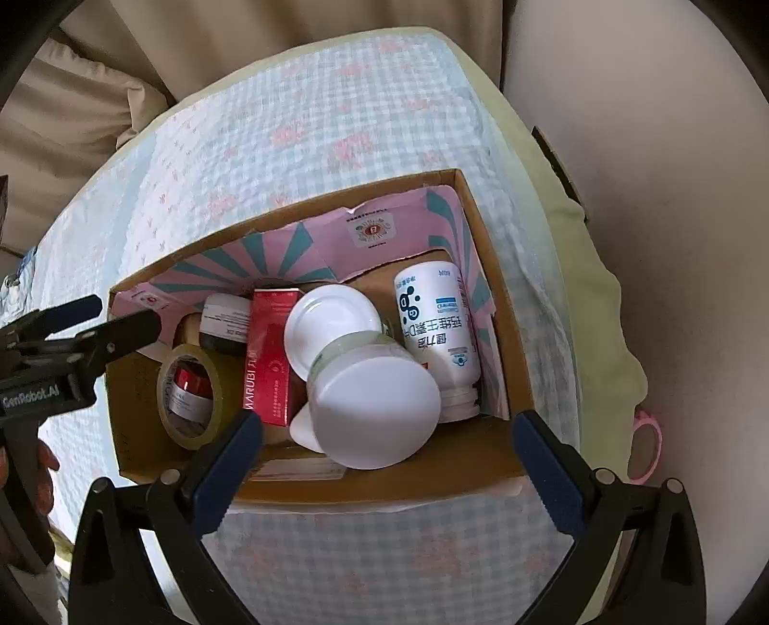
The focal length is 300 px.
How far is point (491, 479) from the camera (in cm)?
11.6
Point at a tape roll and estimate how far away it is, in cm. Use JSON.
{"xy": [225, 369], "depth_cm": 21.9}
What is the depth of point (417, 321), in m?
0.19
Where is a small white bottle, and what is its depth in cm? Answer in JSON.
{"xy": [436, 324], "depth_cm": 18.3}
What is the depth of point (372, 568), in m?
0.19
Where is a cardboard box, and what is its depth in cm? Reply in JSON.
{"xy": [465, 456], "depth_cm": 14.3}
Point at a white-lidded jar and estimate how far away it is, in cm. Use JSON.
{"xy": [372, 400], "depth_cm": 14.0}
